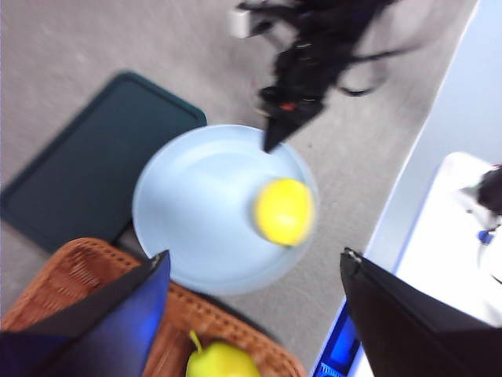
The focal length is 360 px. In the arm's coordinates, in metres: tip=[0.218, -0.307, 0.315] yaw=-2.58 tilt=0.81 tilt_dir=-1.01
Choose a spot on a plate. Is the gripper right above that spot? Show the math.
Plate: at (196, 212)
Going straight down, the gripper lands at: (258, 329)
Offset right in the image ≈ -0.079 m
Offset up in the image ≈ 0.141 m
Image right, in the arm's axes = (cos(yaw), sin(yaw)) = (cos(-2.58), sin(-2.58)) = (-0.846, -0.533)
Image up, in the arm's axes = (-sin(yaw), cos(yaw)) = (0.533, -0.846)
Move = offset right × image right + offset up × image up = -0.079 × (-0.846, -0.533) + 0.141 × (0.533, -0.846) = (0.142, -0.077) m
New position = tip + move = (0.218, -0.307) + (0.142, -0.077) = (0.360, -0.384) m
Distance to move = √(0.142² + (-0.077)²) = 0.162 m
Lined up (within 0.02 m)? 0.162 ≥ 0.02, so no
